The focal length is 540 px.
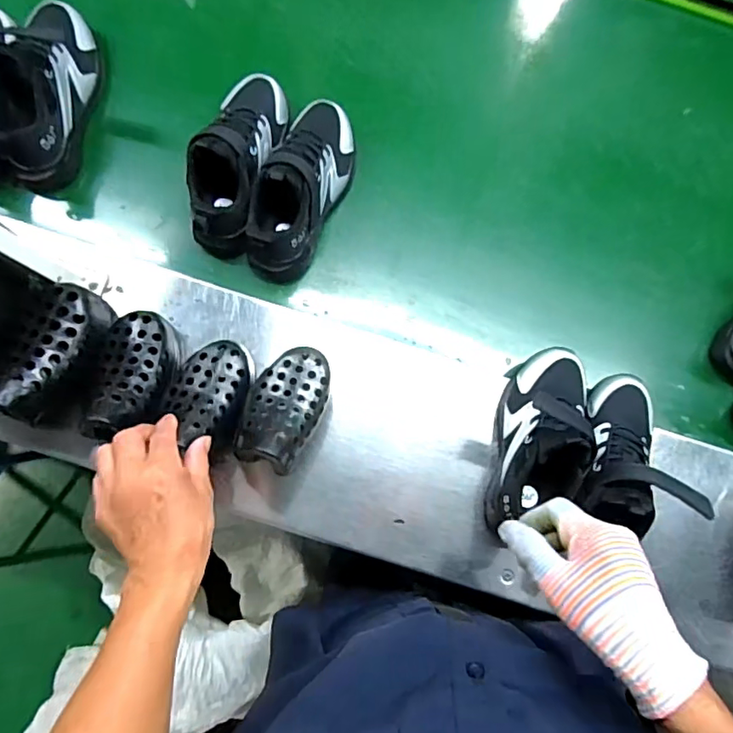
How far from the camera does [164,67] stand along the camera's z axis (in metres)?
0.691

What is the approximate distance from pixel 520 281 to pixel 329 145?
0.279 m

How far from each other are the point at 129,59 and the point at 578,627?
780 millimetres

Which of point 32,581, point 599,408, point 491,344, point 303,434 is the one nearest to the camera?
point 303,434

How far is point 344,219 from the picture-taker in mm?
673

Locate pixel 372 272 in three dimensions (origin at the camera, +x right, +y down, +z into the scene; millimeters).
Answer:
(7, -115, 669)

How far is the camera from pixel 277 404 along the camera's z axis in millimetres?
519

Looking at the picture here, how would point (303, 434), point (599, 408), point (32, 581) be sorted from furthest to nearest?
1. point (32, 581)
2. point (599, 408)
3. point (303, 434)

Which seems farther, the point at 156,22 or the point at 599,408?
the point at 156,22

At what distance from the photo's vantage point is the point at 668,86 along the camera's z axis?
0.690 meters

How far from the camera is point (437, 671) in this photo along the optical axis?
0.341 m

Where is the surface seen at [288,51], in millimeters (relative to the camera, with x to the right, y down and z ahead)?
(-97, -396, 700)

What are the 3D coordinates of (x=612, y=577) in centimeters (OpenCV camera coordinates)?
(16.9, 14.5, 36.0)

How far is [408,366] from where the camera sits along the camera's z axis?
642 mm

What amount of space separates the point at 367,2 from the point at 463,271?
37.2cm

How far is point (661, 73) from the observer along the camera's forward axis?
691 mm

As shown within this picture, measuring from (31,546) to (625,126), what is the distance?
1.464 metres

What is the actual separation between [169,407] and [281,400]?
112 millimetres

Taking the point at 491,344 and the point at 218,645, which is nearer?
the point at 491,344

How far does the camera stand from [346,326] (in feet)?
2.124

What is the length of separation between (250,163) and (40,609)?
156.2 cm

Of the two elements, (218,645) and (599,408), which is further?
(218,645)

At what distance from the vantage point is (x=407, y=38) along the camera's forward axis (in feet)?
2.299
